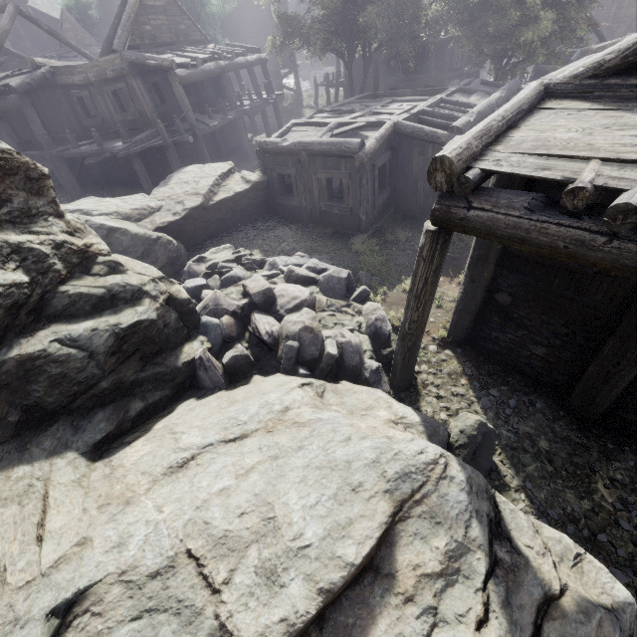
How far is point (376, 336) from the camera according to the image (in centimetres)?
726

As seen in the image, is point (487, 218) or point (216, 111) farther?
point (216, 111)

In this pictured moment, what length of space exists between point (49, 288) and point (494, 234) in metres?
6.25

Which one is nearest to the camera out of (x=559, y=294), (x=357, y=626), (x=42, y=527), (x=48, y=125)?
(x=357, y=626)

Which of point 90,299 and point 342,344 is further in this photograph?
point 342,344

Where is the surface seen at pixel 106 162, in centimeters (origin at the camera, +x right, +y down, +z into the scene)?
(-1191, -877, 1794)

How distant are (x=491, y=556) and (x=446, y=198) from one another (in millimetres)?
4145

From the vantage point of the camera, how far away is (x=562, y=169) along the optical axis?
3311 mm

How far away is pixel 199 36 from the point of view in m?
19.2

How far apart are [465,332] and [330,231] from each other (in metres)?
6.76

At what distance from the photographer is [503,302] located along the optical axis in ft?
20.7

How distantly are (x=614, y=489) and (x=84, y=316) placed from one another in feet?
29.1

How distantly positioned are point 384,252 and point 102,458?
30.5 feet

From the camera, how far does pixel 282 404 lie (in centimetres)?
491

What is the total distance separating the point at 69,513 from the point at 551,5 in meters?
26.5

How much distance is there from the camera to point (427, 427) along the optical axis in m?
4.96

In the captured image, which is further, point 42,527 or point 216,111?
point 216,111

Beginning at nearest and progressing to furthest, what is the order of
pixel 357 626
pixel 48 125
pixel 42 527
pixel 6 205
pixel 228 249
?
pixel 357 626 → pixel 42 527 → pixel 6 205 → pixel 228 249 → pixel 48 125

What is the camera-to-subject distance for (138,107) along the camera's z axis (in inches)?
615

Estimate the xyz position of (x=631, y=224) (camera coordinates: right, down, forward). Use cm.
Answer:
(273, -82, 278)

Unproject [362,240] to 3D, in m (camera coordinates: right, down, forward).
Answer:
(1.58, -2.78, 11.34)

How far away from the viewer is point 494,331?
687cm

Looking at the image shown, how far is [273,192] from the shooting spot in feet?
43.7
